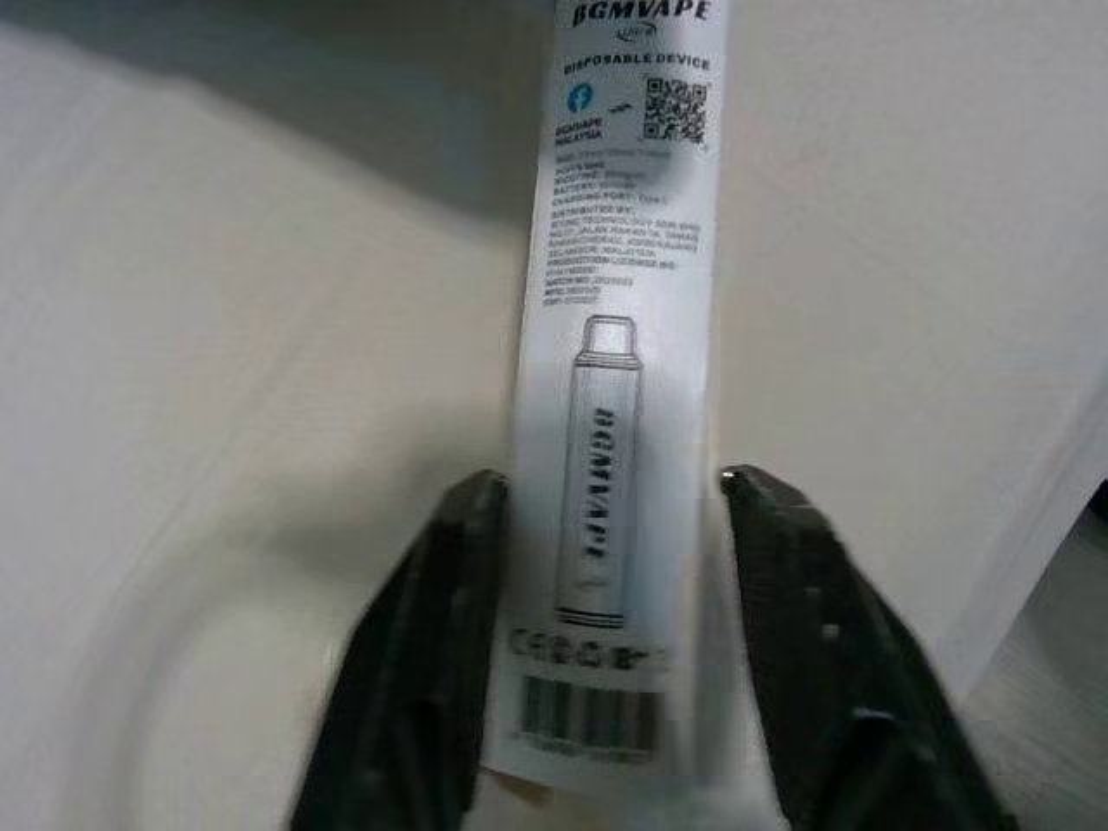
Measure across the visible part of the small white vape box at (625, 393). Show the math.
Actual size ≈ 2.9 cm
Opposite edges: (517, 387), (705, 399)
Size in the image = √((705 - 517)² + (399 - 387)²) = 188 px
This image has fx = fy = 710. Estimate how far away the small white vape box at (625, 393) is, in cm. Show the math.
Depth = focal length × actual size / size in the image = 710 × 2.9 / 188 = 11.0 cm
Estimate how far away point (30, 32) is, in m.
0.179
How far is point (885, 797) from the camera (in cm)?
6.6
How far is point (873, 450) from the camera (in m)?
0.132
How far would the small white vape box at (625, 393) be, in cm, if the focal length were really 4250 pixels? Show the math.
Depth = focal length × actual size / size in the image = 4250 × 2.9 / 188 = 65.6 cm
